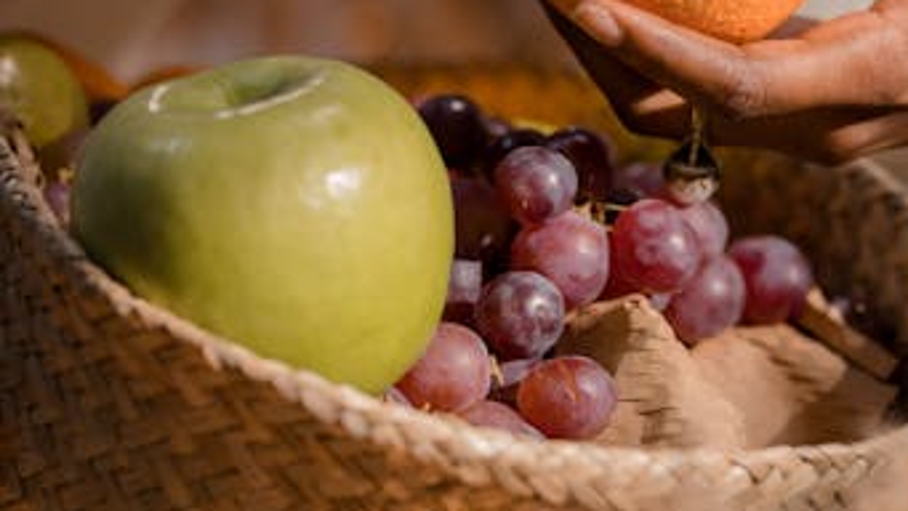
gripper aperture needed for the green apple at (275, 211)? Roughly is fine.
Roughly 85 mm.
distance camera the green apple at (275, 211)
Roughly is fine.
It's roughly 645 mm from the lens.
Can you estimate how wide the bunch of grapes actually is? Roughly is fine.
About 85 mm across.
If I'm looking through this camera, how far away is the bunch of grapes? Roughly is fine.
Estimated at 725 mm.
